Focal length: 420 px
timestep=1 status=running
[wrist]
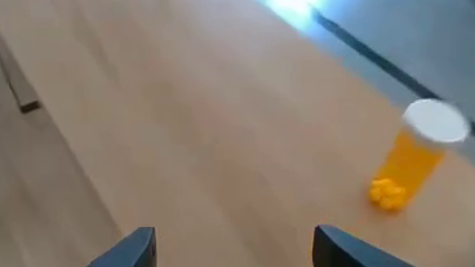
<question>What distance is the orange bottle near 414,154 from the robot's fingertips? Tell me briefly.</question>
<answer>Estimated at 122mm.</answer>
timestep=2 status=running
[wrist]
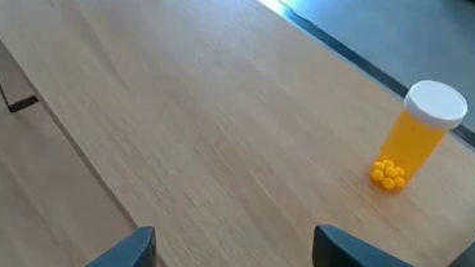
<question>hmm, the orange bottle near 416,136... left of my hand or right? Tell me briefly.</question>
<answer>From what I can see, right.</answer>
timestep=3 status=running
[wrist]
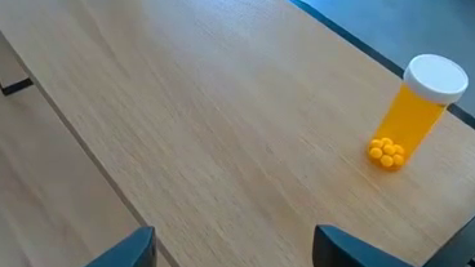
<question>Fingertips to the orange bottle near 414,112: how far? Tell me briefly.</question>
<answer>Around 137mm to the orange bottle near 414,112.</answer>
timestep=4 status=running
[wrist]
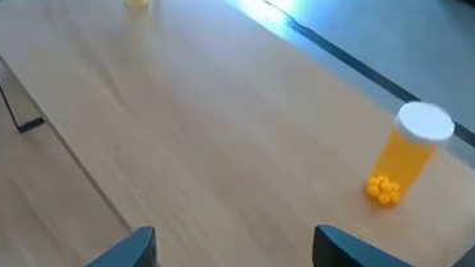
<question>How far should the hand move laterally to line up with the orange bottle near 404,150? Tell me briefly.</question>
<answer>Roughly 92mm to the right for the orange bottle near 404,150.</answer>
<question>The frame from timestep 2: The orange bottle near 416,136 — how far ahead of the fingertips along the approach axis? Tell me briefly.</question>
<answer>100mm in the pointing direction.</answer>
